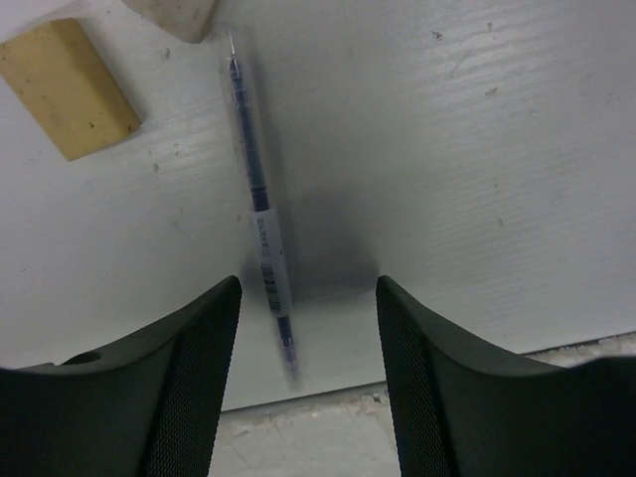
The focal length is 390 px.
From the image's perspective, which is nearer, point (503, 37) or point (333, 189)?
point (503, 37)

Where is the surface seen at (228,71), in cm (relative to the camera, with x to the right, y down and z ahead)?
(-2.8, -4.9, 11.1)

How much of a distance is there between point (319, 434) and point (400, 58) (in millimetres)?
185

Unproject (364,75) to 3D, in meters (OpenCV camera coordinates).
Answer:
(0.012, -0.048, 0.112)

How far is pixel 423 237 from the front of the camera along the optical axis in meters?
0.142

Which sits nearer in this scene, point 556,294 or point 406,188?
point 406,188

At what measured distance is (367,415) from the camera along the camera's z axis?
19.6 centimetres

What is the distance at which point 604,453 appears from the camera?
0.035 metres

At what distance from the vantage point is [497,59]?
0.109 meters

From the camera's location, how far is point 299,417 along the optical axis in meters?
0.199

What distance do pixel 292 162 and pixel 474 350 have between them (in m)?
0.079

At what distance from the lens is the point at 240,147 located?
0.406 ft

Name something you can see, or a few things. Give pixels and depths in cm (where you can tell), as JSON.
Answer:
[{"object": "grey eraser", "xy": [174, 12]}, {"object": "tan eraser", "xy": [68, 87], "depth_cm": 10.3}, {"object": "thin blue-and-clear pen", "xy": [261, 214]}]

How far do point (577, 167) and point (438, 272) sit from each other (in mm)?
59

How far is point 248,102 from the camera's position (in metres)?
0.116

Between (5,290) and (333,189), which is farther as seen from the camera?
(5,290)

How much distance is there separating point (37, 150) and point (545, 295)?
0.635 ft

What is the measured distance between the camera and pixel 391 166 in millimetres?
127
